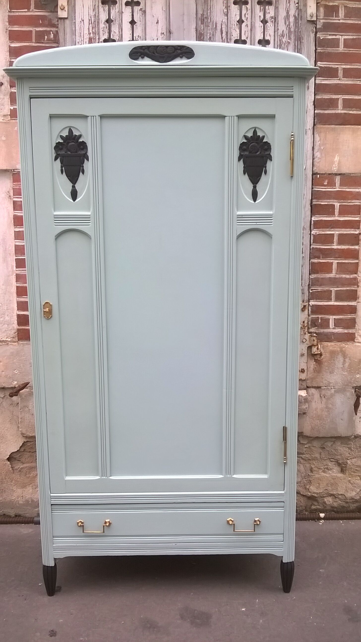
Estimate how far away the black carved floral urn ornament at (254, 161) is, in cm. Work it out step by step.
Opposite edges: (255, 128), (254, 202)
True size ≈ 26.4 cm
Apparent size = √((255 − 254)² + (202 − 128)²) = 74 px
Focal length ≈ 560 px
Distance = focal length × true size / apparent size = 560 × 26.4 / 74 = 199.8 cm
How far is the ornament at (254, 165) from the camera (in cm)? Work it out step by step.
Opposite edges: (255, 128), (253, 202)
True size ≈ 26.3 cm
Apparent size = √((255 − 253)² + (202 − 128)²) = 74 px
Distance = focal length × true size / apparent size = 560 × 26.3 / 74 = 199.0 cm
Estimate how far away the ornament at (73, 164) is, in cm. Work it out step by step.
Opposite edges: (69, 127), (74, 201)
True size ≈ 26.4 cm
Apparent size = √((74 − 69)² + (201 − 127)²) = 74 px
Distance = focal length × true size / apparent size = 560 × 26.4 / 74 = 199.8 cm
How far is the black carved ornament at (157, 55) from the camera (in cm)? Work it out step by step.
Opposite edges: (128, 53), (194, 53)
True size ≈ 22.7 cm
Apparent size = 194 − 128 = 66 px
Distance = focal length × true size / apparent size = 560 × 22.7 / 66 = 192.6 cm
